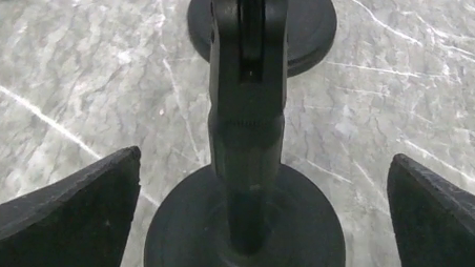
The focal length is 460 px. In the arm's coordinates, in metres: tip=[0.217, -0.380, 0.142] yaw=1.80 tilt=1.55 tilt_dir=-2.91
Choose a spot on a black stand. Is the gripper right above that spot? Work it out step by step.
Black stand: pixel (244, 252)
Going straight down, the gripper lands at: (263, 161)
Error right in the image ~ -0.007 m
Error up in the image ~ 0.008 m (measured parallel to the ground, though from here the point appears below the landing spot)
Image right, in the arm's axes = (cos(yaw), sin(yaw)) = (cos(1.80), sin(1.80)) = (-0.227, 0.974)
Image up, in the arm's axes = (-sin(yaw), cos(yaw)) = (-0.974, -0.227)
Move = error right * image right + error up * image up = -0.007 * (-0.227, 0.974) + 0.008 * (-0.974, -0.227) = (-0.006, -0.009) m
Target = tip + move = (0.217, -0.380) + (-0.006, -0.009) = (0.211, -0.389) m
Length of the move = sqrt((-0.006)**2 + (-0.009)**2) = 0.011 m
Lined up (within 0.02 m)? 0.011 < 0.02, so yes
